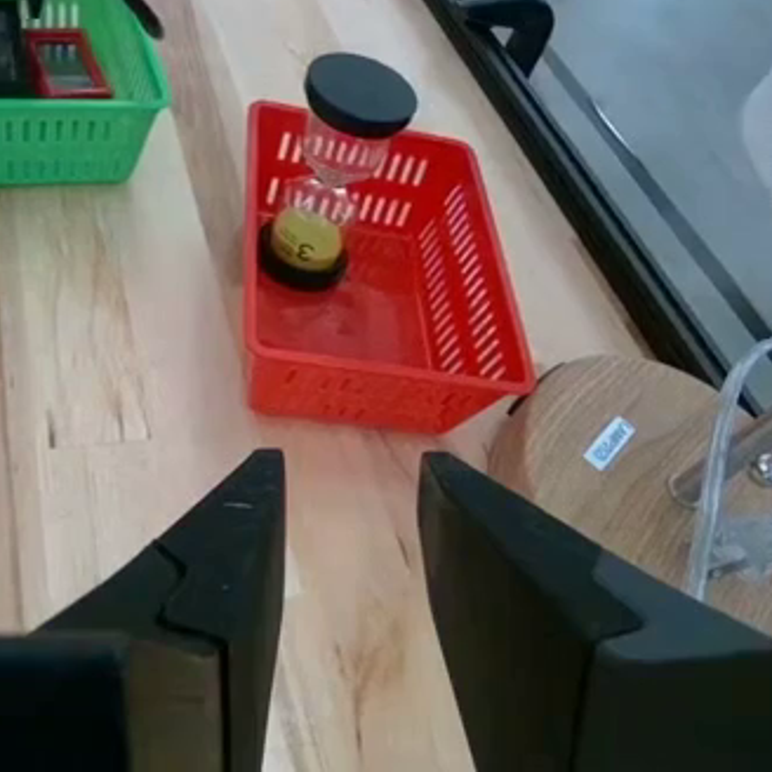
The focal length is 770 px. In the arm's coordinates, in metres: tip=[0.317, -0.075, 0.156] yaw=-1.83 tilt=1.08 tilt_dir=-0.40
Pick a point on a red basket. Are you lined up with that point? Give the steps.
Red basket: at (424, 288)
Spot straight below the gripper: (182, 759)
Error right in the picture: about 0.102 m
Error up in the picture: about 0.219 m
Picture right, in the arm's axes = (cos(yaw), sin(yaw)) = (cos(-1.83), sin(-1.83)) = (-0.256, -0.967)
Picture up, in the arm's axes = (-sin(yaw), cos(yaw)) = (0.967, -0.256)
Move = error right * picture right + error up * picture up = 0.102 * (-0.256, -0.967) + 0.219 * (0.967, -0.256) = (0.186, -0.155) m
New position = tip + move = (0.317, -0.075) + (0.186, -0.155) = (0.503, -0.230) m
Length of the move = sqrt(0.186^2 + (-0.155)^2) = 0.242 m
Lined up (within 0.02 m)? 0.242 >= 0.02, so no
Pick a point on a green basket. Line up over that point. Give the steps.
Green basket: at (5, 140)
Spot straight below the gripper: (182, 759)
Error right in the picture: about -0.104 m
Error up in the picture: about 0.231 m
Picture right, in the arm's axes = (cos(yaw), sin(yaw)) = (cos(-1.83), sin(-1.83)) = (-0.256, -0.967)
Picture up, in the arm's axes = (-sin(yaw), cos(yaw)) = (0.967, -0.256)
Move = error right * picture right + error up * picture up = -0.104 * (-0.256, -0.967) + 0.231 * (0.967, -0.256) = (0.250, 0.041) m
New position = tip + move = (0.317, -0.075) + (0.250, 0.041) = (0.567, -0.034) m
Length of the move = sqrt(0.250^2 + 0.041^2) = 0.253 m
Lined up before the move (within 0.02 m)? 0.253 >= 0.02, so no
